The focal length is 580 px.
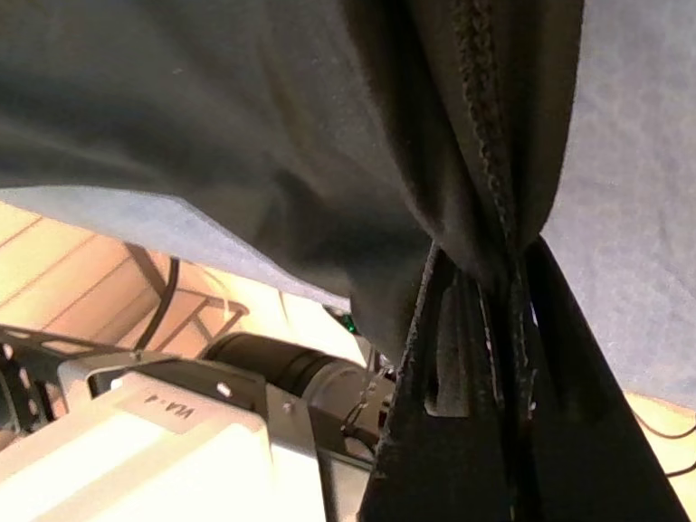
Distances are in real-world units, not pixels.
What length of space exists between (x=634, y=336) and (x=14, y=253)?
1203 mm

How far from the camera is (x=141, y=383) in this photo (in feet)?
1.557

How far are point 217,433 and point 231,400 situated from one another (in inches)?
1.51

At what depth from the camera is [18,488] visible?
1.236ft

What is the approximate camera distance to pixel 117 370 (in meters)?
0.501

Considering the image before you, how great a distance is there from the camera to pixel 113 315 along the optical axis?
52.85 inches

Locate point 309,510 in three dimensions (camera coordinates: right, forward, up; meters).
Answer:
(-0.024, 0.391, -0.163)

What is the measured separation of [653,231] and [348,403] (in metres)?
0.313

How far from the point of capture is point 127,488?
1.183 feet

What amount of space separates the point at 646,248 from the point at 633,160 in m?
0.028

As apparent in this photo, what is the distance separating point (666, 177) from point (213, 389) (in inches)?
15.16

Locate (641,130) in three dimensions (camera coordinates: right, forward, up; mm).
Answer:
(69, 128, 31)

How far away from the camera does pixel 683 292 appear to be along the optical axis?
0.150 metres

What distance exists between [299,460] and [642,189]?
1.003 ft

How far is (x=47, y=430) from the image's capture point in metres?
0.434

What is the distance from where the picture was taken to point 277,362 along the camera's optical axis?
49.7cm

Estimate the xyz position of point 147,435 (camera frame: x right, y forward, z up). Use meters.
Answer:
(-0.129, 0.408, -0.115)

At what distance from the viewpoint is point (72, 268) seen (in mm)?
1252
